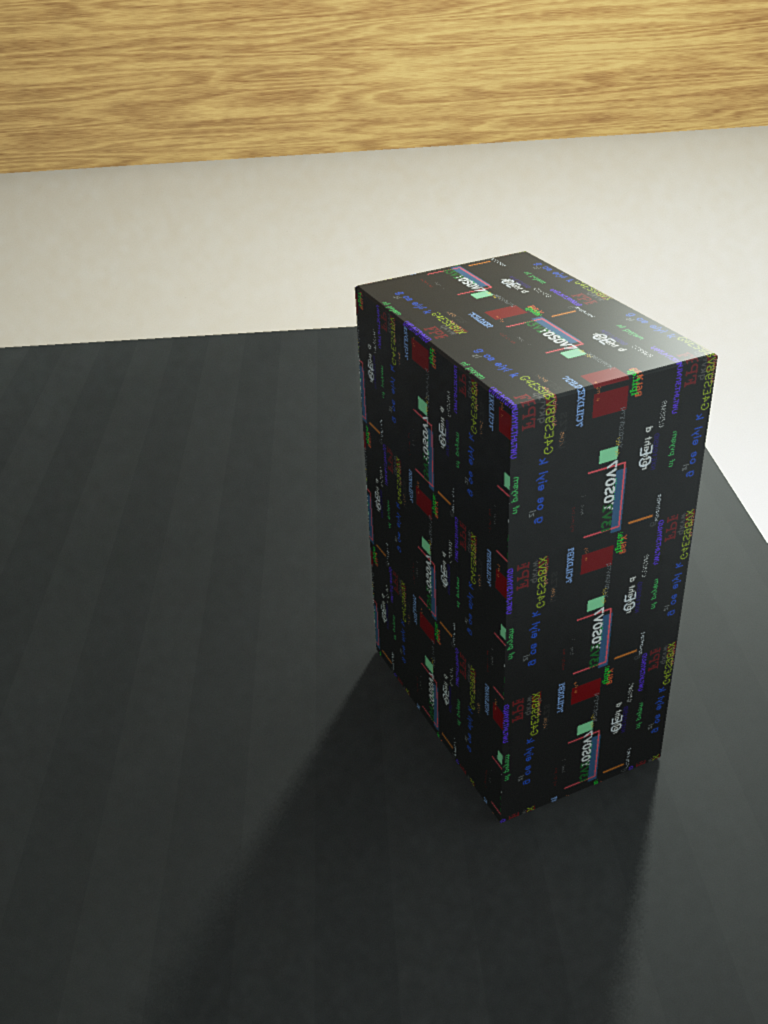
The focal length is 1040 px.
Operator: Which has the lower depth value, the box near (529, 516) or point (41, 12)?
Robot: the box near (529, 516)
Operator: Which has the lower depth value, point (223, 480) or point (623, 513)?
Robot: point (623, 513)
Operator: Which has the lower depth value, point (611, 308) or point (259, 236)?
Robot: point (611, 308)
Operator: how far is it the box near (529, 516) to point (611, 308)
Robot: 77 mm
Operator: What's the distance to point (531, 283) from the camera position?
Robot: 343 mm
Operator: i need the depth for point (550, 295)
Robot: 333 mm
